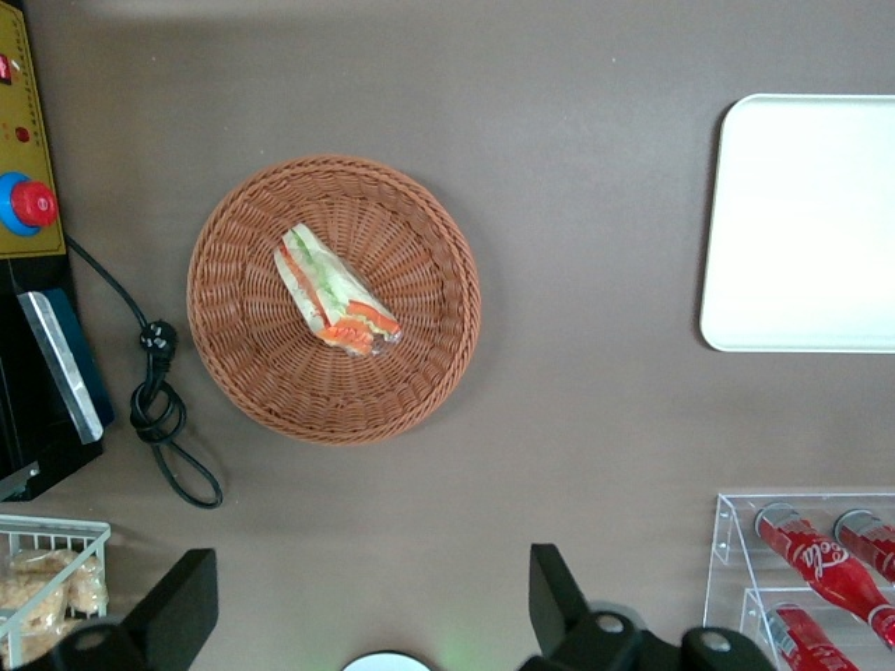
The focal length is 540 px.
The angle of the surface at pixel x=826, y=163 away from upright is 90°.
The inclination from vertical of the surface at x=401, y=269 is 89°.
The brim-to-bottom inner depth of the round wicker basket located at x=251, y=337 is 3.9 cm.
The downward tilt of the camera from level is 79°.
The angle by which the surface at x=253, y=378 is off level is 51°.
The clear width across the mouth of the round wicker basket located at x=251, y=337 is 27.5 cm.
